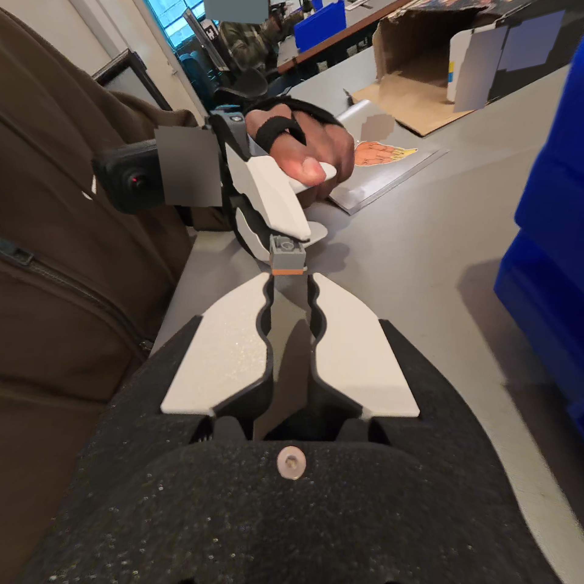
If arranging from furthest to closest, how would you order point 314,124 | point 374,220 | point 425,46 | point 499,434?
point 425,46 > point 374,220 > point 314,124 > point 499,434

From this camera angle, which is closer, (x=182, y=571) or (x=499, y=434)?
(x=182, y=571)

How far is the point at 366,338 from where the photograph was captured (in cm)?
8.6

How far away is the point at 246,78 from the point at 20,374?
23.73 inches

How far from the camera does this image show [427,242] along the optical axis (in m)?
0.204

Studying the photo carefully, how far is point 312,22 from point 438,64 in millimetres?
1413

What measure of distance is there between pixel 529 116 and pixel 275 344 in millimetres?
334

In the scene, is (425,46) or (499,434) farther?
(425,46)

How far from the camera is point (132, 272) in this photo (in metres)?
0.254

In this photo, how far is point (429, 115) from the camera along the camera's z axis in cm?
31.1

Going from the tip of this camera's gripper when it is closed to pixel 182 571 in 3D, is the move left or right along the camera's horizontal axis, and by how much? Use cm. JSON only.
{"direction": "left", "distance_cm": 1.6}

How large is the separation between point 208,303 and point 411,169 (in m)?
0.265

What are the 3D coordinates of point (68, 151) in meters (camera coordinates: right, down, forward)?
(-0.197, -0.124, 0.216)

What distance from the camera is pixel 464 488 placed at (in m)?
0.050

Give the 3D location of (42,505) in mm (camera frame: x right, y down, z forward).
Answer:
(-157, 134, 154)

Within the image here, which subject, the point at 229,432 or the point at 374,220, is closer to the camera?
the point at 229,432

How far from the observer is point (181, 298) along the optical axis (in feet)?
0.965

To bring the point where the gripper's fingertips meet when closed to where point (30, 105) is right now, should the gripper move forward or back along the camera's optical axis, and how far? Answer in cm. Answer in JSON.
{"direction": "forward", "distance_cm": 5.4}

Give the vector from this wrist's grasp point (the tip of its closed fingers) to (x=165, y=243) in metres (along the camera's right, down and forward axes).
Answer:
(-0.162, -0.053, 0.169)

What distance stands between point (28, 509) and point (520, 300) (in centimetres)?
29.6

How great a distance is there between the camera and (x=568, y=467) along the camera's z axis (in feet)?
0.351

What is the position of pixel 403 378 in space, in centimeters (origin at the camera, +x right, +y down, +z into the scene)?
(3.3, 2.6, 7.2)

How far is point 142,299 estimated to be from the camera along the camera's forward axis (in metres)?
0.260

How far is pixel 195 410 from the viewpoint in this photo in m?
0.063

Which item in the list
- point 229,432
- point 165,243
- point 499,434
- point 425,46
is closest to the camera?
point 229,432

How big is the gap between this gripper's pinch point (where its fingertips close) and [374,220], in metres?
0.144

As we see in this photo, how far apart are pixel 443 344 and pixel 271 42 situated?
93.52 inches
